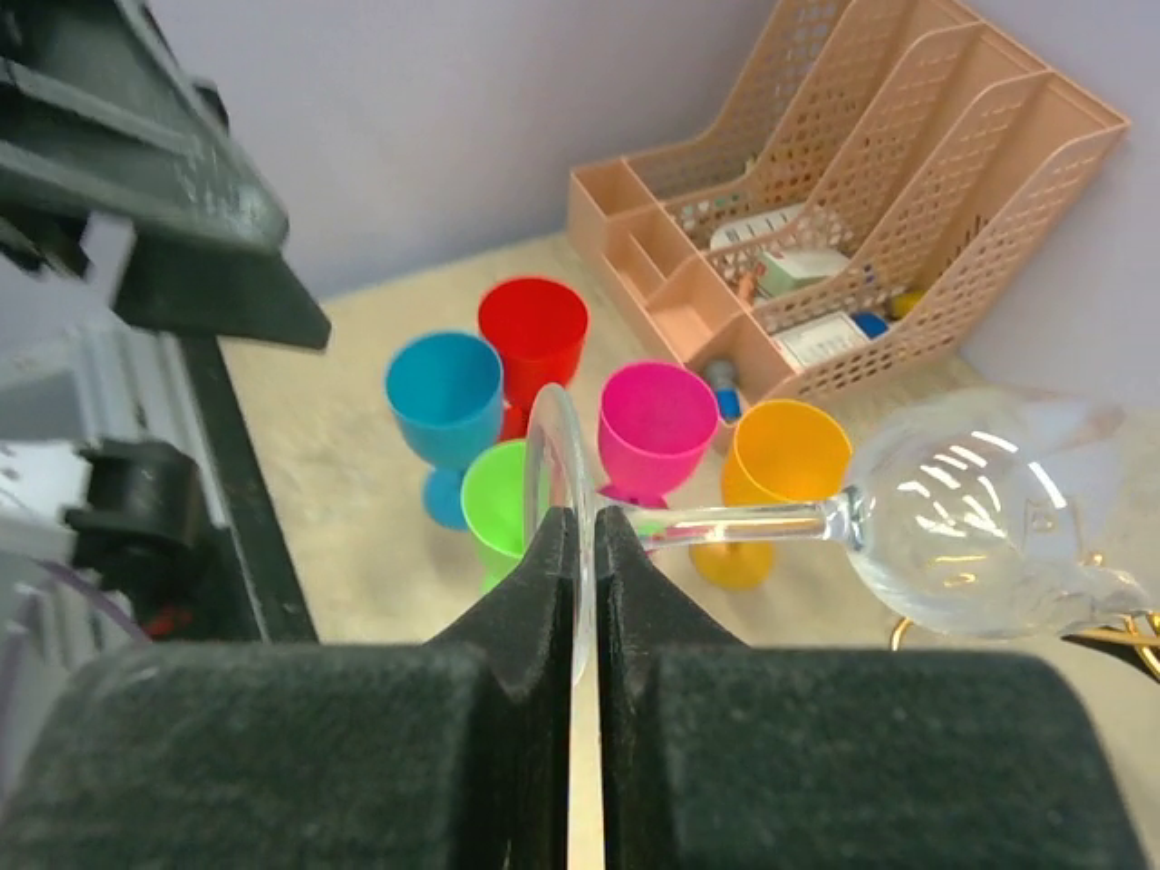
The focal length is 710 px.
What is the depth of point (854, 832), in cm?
2.9
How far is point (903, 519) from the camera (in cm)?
17.3
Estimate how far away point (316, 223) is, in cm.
71.0
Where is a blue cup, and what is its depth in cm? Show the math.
Pixel: (444, 379)
Opposite edges: (403, 431), (499, 431)
Size in pixels = 499 − 403 = 96 px
Actual size ≈ 6.7 cm
Depth = focal length × actual size ÷ size in pixels = 710 × 6.7 ÷ 96 = 49.6 cm
